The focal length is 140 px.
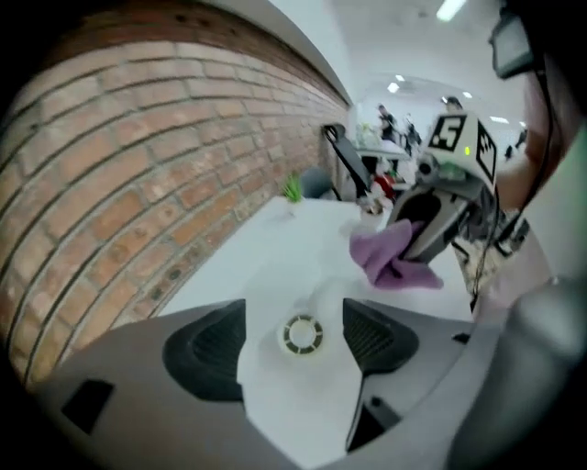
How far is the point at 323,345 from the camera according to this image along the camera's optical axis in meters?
0.17

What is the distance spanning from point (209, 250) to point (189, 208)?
12.3 centimetres

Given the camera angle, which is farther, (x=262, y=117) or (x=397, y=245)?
(x=262, y=117)

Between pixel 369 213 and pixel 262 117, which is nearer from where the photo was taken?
pixel 369 213

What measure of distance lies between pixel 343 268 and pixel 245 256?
0.23m

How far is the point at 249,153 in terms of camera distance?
1.314 feet

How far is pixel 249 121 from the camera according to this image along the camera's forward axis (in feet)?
1.19

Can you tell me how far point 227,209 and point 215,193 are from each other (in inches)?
2.37

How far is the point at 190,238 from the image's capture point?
11.26 inches

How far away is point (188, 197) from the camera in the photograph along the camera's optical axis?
0.27 metres

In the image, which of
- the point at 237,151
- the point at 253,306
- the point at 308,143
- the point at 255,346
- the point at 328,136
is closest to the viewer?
the point at 255,346

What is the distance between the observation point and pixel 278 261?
30.5 centimetres

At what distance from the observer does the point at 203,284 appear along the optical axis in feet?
0.91

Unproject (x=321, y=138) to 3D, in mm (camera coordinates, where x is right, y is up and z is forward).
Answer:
(218, 760, 957)

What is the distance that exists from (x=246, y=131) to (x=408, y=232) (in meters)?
0.48

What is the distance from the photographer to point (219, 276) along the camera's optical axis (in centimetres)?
29.2

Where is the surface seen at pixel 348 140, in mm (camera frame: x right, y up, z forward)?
(511, 878, 1110)
